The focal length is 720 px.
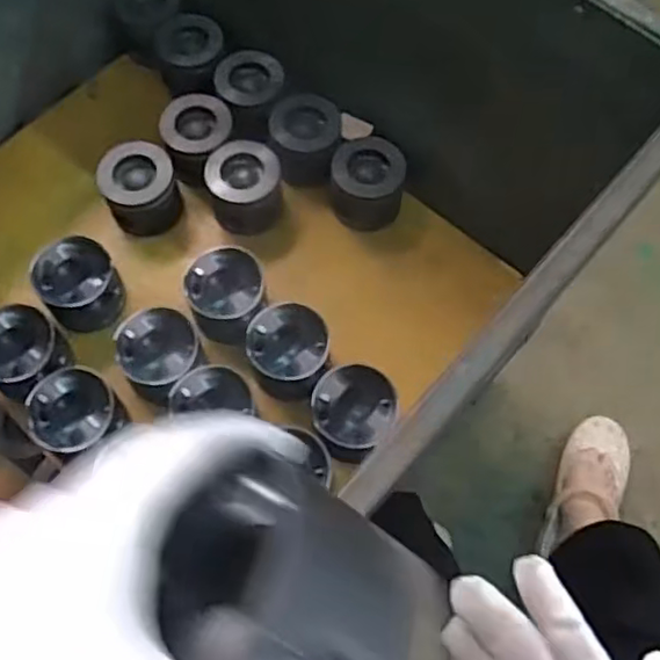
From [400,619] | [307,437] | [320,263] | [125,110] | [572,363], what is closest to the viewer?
[400,619]

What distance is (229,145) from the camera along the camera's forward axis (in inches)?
33.89

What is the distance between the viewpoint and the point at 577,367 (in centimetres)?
116.0

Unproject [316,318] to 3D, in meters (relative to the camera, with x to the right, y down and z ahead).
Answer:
(-0.015, -0.013, 0.799)

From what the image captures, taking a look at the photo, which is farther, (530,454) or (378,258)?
(530,454)

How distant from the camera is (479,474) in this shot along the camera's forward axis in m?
1.100

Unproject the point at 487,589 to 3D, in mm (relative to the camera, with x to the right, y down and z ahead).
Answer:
(67, 110, 310)

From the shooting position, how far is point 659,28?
542 mm

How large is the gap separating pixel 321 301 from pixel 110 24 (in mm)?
499

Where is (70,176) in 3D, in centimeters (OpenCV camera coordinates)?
(-35.4, -20.9, 97.8)

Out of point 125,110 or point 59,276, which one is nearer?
point 59,276

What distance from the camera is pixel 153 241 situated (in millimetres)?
916

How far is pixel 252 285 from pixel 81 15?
46.1cm

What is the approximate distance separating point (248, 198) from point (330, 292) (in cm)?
15.2

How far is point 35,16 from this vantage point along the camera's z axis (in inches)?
35.22

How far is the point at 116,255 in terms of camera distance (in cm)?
90.7

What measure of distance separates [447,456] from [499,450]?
0.078 m

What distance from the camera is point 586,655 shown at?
267 millimetres

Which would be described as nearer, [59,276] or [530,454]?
[59,276]

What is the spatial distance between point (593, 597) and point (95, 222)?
2.254ft

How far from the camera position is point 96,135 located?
99.6 cm

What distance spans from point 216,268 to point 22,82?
390 mm

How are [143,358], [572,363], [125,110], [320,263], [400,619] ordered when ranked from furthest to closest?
[572,363]
[125,110]
[320,263]
[143,358]
[400,619]
